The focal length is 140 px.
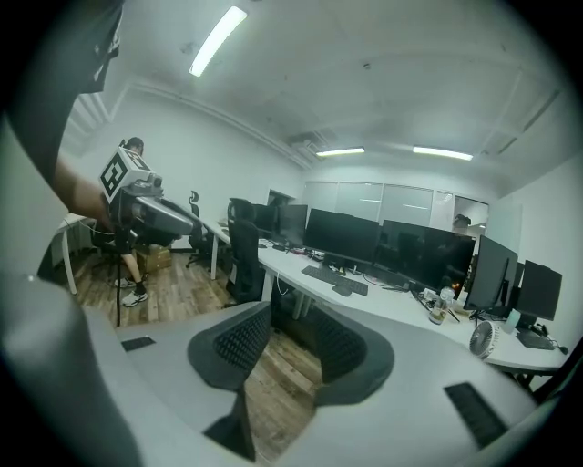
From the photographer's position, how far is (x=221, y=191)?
8.875 feet

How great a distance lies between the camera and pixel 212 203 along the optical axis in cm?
261.5

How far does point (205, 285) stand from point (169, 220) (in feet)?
6.369

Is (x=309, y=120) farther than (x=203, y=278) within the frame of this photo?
Yes

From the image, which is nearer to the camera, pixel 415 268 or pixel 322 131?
pixel 415 268

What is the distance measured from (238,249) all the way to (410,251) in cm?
121.8

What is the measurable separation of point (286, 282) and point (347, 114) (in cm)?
350.7

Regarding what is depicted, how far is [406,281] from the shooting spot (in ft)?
2.676

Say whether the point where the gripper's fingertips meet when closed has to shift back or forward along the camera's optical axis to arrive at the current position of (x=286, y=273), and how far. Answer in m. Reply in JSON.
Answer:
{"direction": "forward", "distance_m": 0.714}

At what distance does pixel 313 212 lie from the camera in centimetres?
107.7

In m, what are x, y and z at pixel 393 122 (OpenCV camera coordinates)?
(2.209, -2.463, 2.121)

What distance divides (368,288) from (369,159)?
12.000ft

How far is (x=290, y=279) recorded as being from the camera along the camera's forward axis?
0.785 m

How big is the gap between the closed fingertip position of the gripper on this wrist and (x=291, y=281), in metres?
0.707

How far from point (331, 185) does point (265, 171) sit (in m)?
1.880

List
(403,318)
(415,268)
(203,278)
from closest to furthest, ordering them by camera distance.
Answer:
(403,318) → (415,268) → (203,278)

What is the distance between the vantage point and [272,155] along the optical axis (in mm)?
3452

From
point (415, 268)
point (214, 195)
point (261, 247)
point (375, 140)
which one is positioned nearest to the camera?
point (415, 268)

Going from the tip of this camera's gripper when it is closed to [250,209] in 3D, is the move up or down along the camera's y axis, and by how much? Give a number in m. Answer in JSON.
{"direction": "up", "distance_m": 0.229}

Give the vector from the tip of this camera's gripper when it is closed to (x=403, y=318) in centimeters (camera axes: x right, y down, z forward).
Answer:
(51.5, 33.4, 36.7)

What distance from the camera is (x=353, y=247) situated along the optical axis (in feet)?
3.203

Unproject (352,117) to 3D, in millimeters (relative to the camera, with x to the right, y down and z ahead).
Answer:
(1334, -2596, 2354)

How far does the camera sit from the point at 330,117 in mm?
2524

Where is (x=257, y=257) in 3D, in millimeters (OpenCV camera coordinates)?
(-248, 162, 944)

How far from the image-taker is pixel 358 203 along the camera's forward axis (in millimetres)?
3301

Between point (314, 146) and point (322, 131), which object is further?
point (314, 146)

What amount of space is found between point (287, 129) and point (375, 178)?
265.3cm
